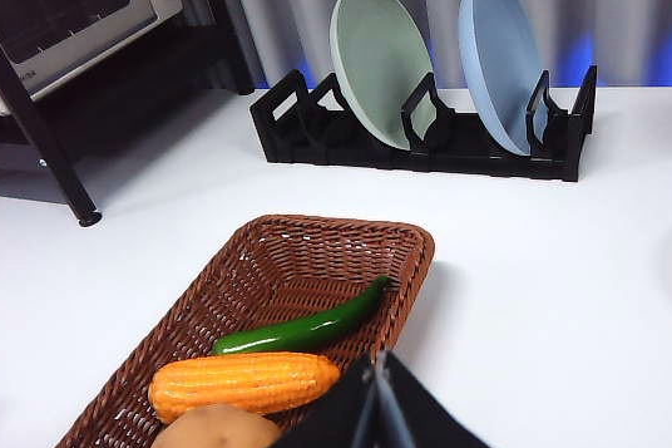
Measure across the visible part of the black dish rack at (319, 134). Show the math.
True span ≈ 11.6 cm
Edges: (423, 78), (425, 171)
Span in the image = sqrt((425 - 423)^2 + (171 - 78)^2) = 93 px
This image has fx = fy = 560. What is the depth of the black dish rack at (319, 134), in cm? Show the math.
Distance = focal length * true span / span in the image = 560 * 11.6 / 93 = 69.8 cm
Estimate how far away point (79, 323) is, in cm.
57.6
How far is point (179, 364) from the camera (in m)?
0.41
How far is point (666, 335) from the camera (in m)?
0.44
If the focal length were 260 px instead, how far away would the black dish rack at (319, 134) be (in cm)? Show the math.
Distance = focal length * true span / span in the image = 260 * 11.6 / 93 = 32.4 cm
